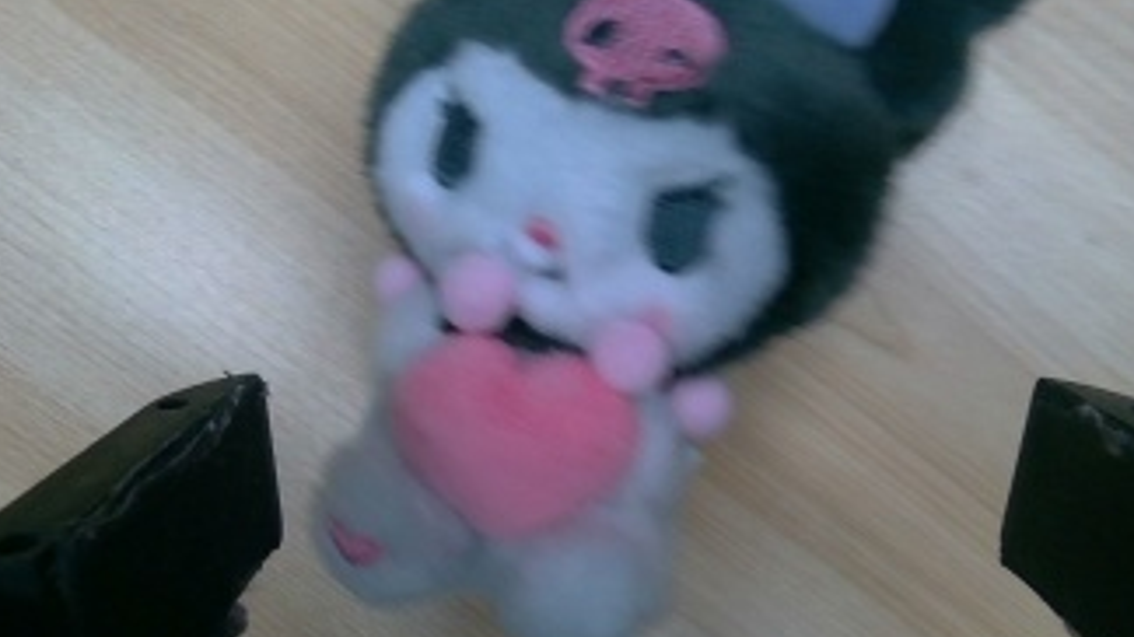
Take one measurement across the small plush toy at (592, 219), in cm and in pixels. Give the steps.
Physical span ≈ 6.3 cm
Opposite edges: (374, 91), (782, 331)
Apparent span = √((782 - 374)² + (331 - 91)²) = 473 px
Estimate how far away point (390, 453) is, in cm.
10.0
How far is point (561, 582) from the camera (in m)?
0.094
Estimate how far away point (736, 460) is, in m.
0.145
